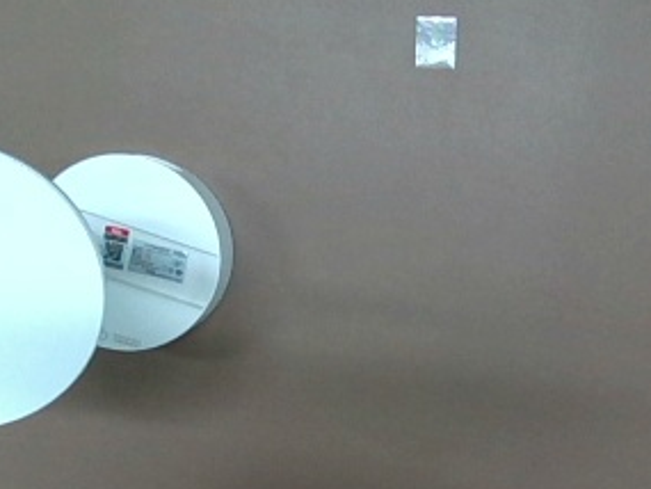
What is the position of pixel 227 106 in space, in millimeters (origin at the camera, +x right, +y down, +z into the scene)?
(-59, -82, 560)

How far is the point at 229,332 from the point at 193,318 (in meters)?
0.038

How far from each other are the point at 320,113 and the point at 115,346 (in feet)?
0.616

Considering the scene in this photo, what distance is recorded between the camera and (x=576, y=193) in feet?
1.784

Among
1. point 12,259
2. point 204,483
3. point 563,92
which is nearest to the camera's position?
point 12,259

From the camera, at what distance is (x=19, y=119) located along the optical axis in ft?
1.876

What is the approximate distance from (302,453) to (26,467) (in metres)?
0.185

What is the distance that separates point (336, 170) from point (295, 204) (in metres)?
0.033

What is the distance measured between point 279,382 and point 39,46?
0.826 feet

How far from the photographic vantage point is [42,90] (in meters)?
0.569

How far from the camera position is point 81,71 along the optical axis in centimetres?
56.6

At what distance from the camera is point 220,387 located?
0.572 meters

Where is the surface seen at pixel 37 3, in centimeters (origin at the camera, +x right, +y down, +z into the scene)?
(-17.2, -14.3, 56.5)

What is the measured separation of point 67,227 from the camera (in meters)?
0.358

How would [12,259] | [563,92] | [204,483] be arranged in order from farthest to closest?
[204,483] > [563,92] > [12,259]

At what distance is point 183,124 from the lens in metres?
0.563

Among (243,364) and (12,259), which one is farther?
(243,364)

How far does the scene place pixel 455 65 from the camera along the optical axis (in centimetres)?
54.5

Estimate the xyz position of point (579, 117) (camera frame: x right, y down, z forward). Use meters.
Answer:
(0.154, -0.076, 0.540)

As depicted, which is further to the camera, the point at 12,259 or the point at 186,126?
the point at 186,126

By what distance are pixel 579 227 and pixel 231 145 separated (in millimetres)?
220

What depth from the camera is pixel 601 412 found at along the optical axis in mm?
551
